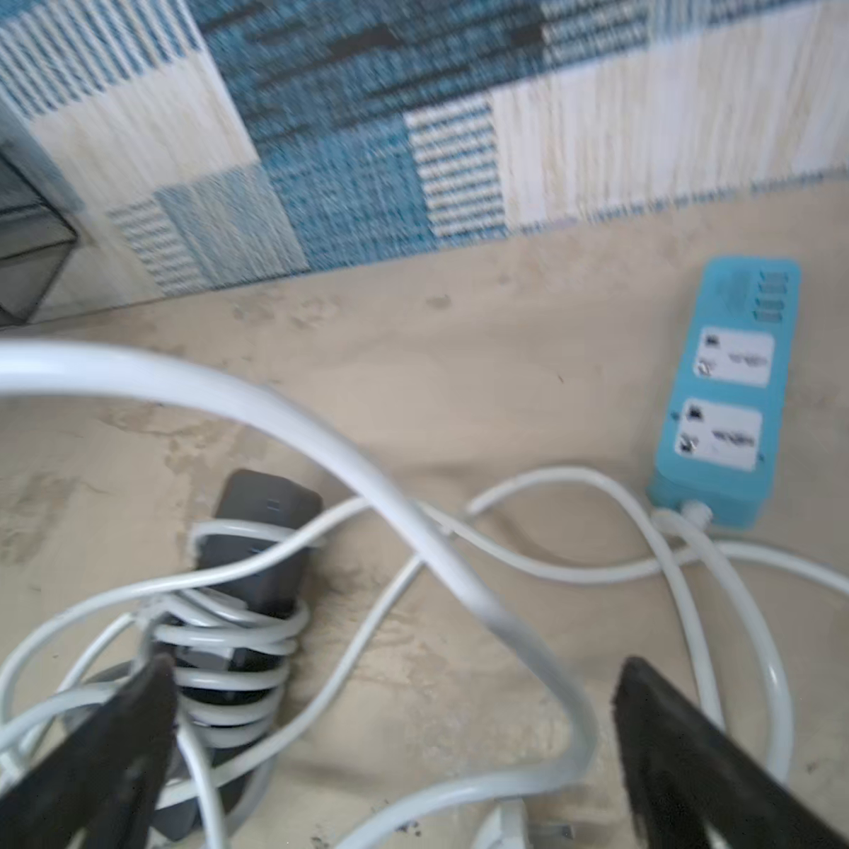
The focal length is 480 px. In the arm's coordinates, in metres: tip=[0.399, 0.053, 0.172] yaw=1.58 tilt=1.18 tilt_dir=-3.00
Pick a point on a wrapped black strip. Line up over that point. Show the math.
Wrapped black strip: pixel (269, 506)
Spot straight below the gripper: (508, 780)
Error right in the image ≈ -0.108 m
Error up in the image ≈ 0.113 m
Image right, in the arm's axes = (cos(yaw), sin(yaw)) = (cos(1.58), sin(1.58)) = (-0.009, 1.000)
Image up, in the arm's axes = (-sin(yaw), cos(yaw)) = (-1.000, -0.009)
Move = error right · image right + error up · image up = -0.108 · (-0.009, 1.000) + 0.113 · (-1.000, -0.009) = (-0.112, -0.109) m
New position = tip + move = (0.399, 0.053) + (-0.112, -0.109) = (0.287, -0.056) m
Distance to move = √((-0.112)² + (-0.109)²) = 0.156 m
Lined up to begin with (within 0.02 m)? 0.156 ≥ 0.02, so no
